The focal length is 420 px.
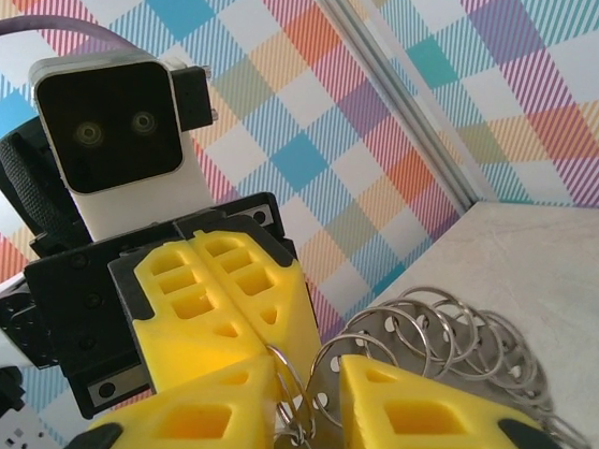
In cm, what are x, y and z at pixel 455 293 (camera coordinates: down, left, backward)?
(11.2, -25.2, -68.2)

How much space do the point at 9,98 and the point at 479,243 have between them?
0.837 metres

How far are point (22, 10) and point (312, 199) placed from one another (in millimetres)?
588

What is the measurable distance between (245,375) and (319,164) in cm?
77.3

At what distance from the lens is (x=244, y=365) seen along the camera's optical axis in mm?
84

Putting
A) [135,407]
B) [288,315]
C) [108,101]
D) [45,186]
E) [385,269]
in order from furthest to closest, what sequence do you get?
1. [385,269]
2. [45,186]
3. [108,101]
4. [288,315]
5. [135,407]

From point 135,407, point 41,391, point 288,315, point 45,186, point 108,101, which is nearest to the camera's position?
point 135,407

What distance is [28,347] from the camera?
270 millimetres

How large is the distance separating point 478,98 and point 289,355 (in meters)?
0.714

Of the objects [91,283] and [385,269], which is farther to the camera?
[385,269]

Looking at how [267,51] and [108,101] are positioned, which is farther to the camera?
[267,51]

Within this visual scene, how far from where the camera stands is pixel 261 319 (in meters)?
0.107

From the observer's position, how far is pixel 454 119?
792mm

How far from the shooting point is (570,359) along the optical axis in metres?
0.461

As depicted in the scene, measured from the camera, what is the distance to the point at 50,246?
0.763ft

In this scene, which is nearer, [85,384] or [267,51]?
[85,384]

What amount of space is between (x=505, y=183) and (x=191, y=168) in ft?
2.520

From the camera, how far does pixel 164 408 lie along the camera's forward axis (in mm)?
69

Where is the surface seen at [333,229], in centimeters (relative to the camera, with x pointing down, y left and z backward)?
(1.0, -6.9, -85.9)

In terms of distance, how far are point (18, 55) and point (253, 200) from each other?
0.711 metres

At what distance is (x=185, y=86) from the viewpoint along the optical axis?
15.3 centimetres

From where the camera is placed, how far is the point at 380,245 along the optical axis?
2.931ft

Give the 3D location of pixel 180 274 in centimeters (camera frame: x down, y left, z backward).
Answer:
(1.5, 3.6, -12.8)
